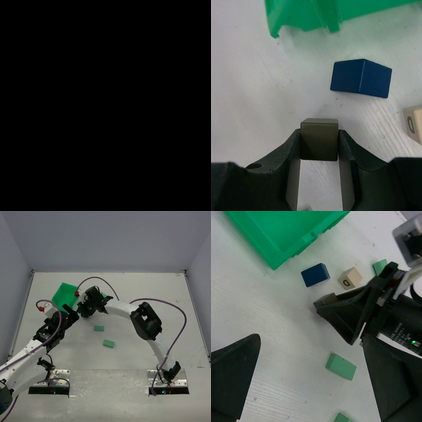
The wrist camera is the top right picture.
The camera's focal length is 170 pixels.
1. Estimate, in the real 3D scene, the distance from the small olive block at (319, 139) to the dark blue block at (360, 78).
(A) 2.2 centimetres
(B) 3.7 centimetres
(C) 10.8 centimetres
(D) 6.3 centimetres
(D)
2. Estimate, in the real 3D scene, the distance from the spot at pixel (287, 180) to the spot at pixel (260, 27).
(A) 17.6 centimetres
(B) 8.5 centimetres
(C) 36.4 centimetres
(A)
3. Estimate, in the real 3D scene, the distance from the spot at pixel (382, 147) to the spot at pixel (328, 117).
(A) 12.2 centimetres
(B) 6.2 centimetres
(B)
4. Estimate, in the real 3D scene, the distance from the spot at pixel (406, 94) to the spot at pixel (329, 64).
(A) 29.7 centimetres
(B) 57.0 centimetres
(C) 15.5 centimetres
(D) 8.1 centimetres
(D)
5. depth from camera for the small olive block at (319, 139)
(A) 13.2 centimetres
(B) 23.7 centimetres
(C) 42.5 centimetres
(A)
6. Along the viewing direction, how far away is the dark blue block at (360, 78)?
(A) 24.0 centimetres
(B) 14.7 centimetres
(B)
7. Find the distance between the spot at pixel (329, 64) and the camera.
(A) 63.9 centimetres
(B) 120.6 centimetres
(C) 17.9 centimetres
(D) 33.8 centimetres
(C)
8. From the camera, how far is the spot at pixel (332, 125)?
(A) 13.1 centimetres
(B) 8.9 centimetres
(C) 6.0 centimetres
(A)
